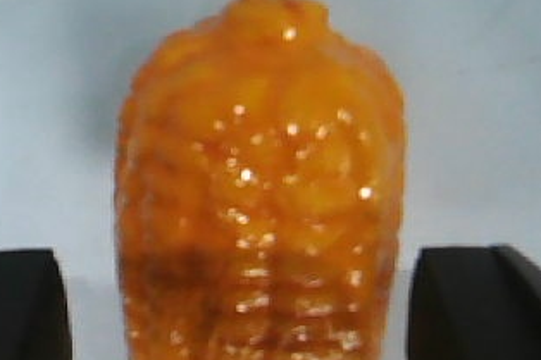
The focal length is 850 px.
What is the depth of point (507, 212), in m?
0.15
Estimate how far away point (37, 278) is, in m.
0.10
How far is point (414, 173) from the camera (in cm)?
14.9
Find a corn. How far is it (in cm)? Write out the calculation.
Pixel: (262, 135)
Edges: (119, 253), (395, 253)
Span in the image = 395 - 119 = 276 px
True span ≈ 3.9 cm
Depth = focal length × true span / span in the image = 850 × 3.9 / 276 = 12.0 cm
